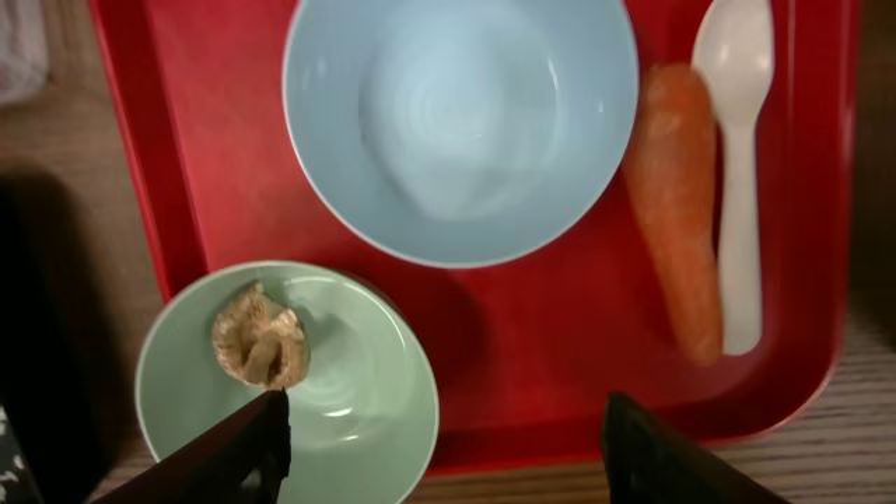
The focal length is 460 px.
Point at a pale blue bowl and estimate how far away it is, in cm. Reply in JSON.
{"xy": [462, 98], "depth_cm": 19.4}
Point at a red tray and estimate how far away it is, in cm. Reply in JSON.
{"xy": [542, 328], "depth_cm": 21.6}
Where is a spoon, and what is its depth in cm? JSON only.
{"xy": [735, 44], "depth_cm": 18.0}
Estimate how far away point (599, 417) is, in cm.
22.2
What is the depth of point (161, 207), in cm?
19.7
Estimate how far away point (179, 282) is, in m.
0.203
